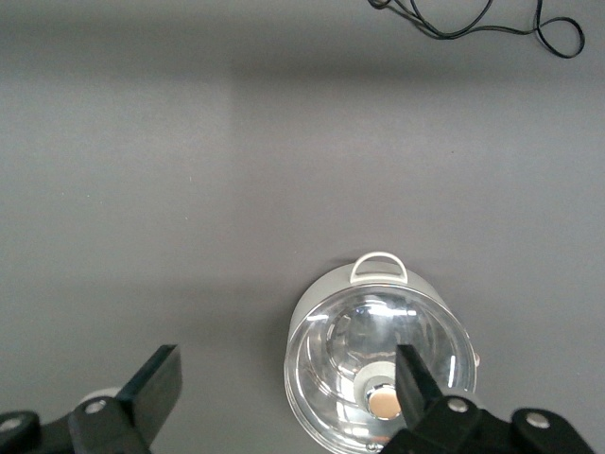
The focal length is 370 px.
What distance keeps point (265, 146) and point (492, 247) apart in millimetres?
382

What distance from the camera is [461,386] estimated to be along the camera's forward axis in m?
0.484

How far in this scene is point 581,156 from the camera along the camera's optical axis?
21.22 inches

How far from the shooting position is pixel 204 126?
56.1 cm

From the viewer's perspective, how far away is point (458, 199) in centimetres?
55.5

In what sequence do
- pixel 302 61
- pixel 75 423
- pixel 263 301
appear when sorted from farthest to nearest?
1. pixel 263 301
2. pixel 302 61
3. pixel 75 423

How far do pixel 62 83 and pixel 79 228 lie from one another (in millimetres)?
227

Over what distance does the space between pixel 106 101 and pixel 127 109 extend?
0.035 meters

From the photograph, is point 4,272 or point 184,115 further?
point 4,272

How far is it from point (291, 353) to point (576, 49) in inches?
23.16

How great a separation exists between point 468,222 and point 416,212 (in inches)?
3.19

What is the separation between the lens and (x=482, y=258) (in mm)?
564

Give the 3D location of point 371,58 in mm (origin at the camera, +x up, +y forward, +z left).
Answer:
(252, 539, -99)

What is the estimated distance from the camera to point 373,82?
54.2 cm

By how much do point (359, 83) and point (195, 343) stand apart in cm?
48.8

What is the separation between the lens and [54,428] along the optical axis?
0.344 ft

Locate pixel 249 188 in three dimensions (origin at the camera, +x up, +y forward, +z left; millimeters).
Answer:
(62, 569, 87)

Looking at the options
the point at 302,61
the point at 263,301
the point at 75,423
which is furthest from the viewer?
the point at 263,301

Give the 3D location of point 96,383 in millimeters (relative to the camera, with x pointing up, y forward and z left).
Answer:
(-265, 620, 356)

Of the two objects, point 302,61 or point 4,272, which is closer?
point 302,61

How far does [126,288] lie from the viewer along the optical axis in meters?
0.598

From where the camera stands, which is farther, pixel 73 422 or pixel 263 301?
pixel 263 301

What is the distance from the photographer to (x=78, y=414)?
0.104 metres
